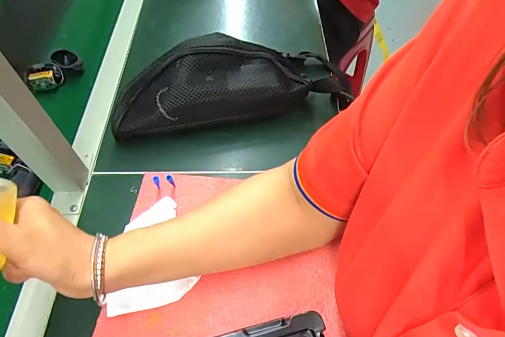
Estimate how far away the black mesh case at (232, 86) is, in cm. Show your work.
Edges: (114, 111), (347, 76)
Actual size ≈ 32.9 cm
Size in the image = √((347 - 114)² + (111 - 76)²) = 236 px
Focal length ≈ 320 px
Depth = focal length × actual size / size in the image = 320 × 32.9 / 236 = 44.6 cm
